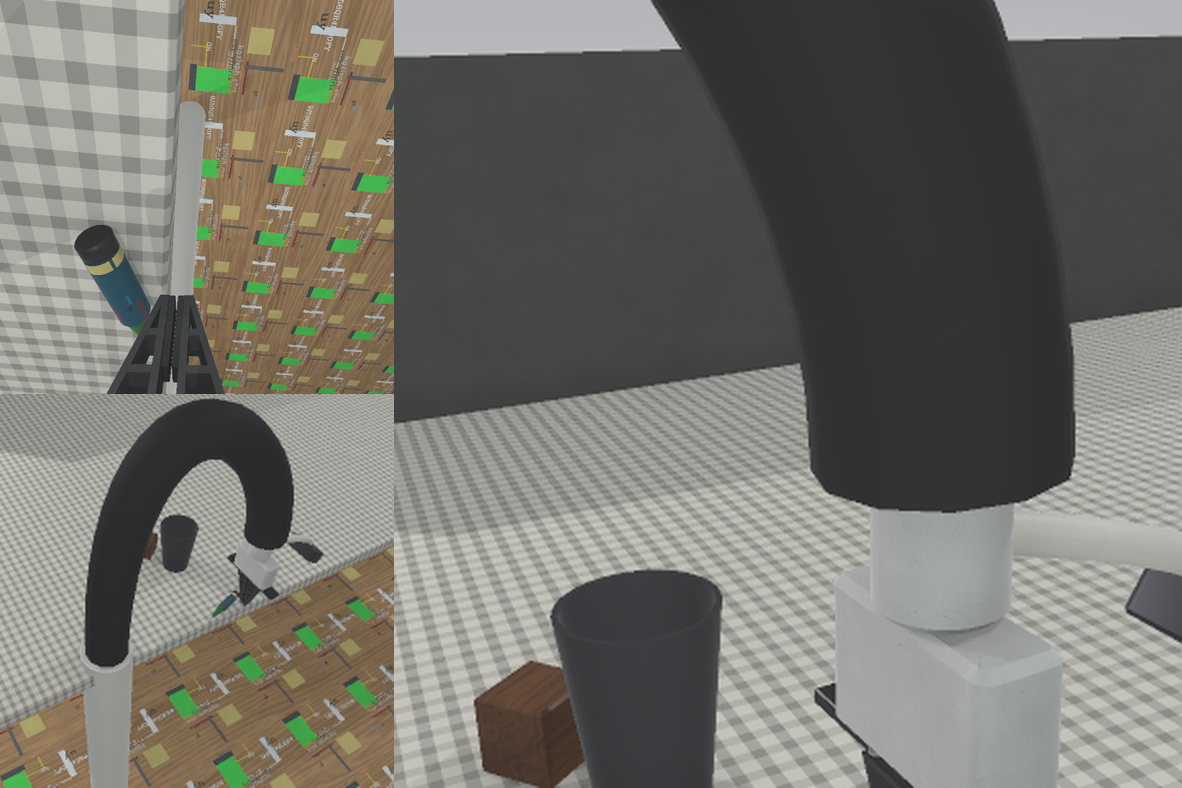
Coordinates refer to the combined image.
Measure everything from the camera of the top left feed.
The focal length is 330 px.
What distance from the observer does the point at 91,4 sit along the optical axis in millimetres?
95

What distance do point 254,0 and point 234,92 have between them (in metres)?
0.23

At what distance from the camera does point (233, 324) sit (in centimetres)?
158.3

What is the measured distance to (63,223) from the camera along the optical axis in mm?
144

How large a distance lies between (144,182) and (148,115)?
0.03 metres

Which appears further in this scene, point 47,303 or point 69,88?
point 47,303

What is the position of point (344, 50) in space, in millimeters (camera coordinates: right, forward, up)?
(389, 860, 384)

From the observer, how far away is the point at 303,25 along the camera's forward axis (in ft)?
2.73

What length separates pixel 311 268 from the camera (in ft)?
4.39

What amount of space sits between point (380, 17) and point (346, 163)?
416 mm

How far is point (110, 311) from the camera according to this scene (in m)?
0.18

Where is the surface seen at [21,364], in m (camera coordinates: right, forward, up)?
(-0.114, 0.217, -0.109)

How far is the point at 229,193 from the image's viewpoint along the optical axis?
1.14 meters

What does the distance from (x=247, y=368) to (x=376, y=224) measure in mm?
1118

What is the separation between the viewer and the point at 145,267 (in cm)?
15.8

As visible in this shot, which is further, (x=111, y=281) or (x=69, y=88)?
(x=111, y=281)

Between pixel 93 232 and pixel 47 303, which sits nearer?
pixel 93 232
